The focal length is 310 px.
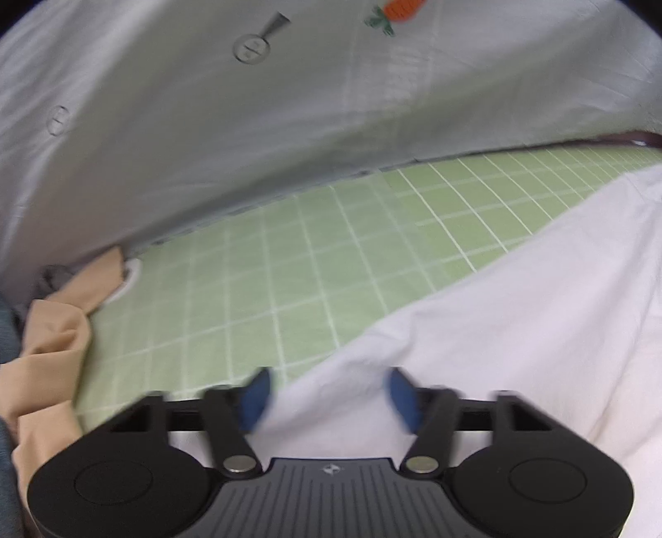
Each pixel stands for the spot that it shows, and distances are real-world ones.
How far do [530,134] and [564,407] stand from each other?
0.348 m

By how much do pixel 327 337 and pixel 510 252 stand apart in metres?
0.163

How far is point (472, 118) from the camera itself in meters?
0.284

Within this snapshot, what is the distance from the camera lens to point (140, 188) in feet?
0.858

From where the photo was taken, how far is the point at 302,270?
0.817 ft

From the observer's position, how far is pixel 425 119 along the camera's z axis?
28.1 centimetres

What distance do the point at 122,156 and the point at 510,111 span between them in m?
0.434

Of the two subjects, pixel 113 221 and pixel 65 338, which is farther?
pixel 113 221

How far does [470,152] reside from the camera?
0.318 meters

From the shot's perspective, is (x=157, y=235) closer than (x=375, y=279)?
No

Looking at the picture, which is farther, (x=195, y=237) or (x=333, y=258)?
(x=195, y=237)

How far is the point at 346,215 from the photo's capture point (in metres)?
0.281

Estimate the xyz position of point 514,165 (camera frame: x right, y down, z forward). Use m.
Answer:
(0.222, -0.163, 0.295)

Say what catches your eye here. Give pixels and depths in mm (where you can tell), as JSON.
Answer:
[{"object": "mat", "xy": [289, 256], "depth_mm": 261}, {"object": "pale grey printed cloth", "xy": [248, 123], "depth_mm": 249}, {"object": "peach cloth", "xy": [54, 331]}]

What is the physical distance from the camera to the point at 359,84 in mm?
242

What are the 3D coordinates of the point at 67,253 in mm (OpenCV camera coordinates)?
(-325, -60, 279)

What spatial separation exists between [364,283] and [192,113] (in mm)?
216

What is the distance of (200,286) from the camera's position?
0.261m
